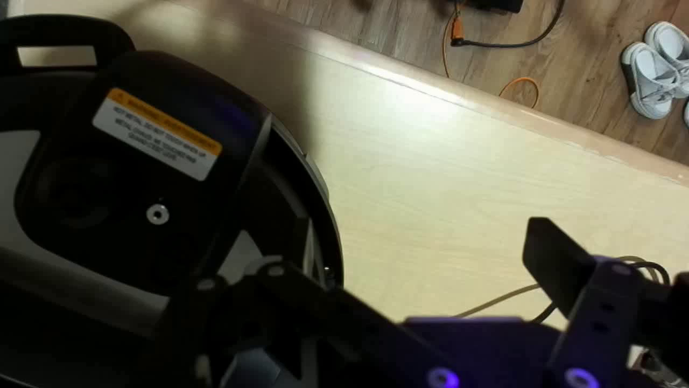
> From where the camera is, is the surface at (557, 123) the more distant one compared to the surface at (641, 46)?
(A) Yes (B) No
B
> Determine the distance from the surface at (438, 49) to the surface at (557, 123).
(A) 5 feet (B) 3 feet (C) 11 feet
B
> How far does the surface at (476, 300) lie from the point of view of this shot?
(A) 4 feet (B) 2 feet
B
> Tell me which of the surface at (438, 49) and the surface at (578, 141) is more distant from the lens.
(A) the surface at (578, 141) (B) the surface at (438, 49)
B
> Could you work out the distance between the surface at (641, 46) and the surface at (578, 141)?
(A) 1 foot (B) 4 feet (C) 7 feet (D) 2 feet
B
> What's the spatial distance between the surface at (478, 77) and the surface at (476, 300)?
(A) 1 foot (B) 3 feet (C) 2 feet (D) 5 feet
B
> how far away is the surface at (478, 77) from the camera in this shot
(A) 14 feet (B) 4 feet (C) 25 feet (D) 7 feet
B
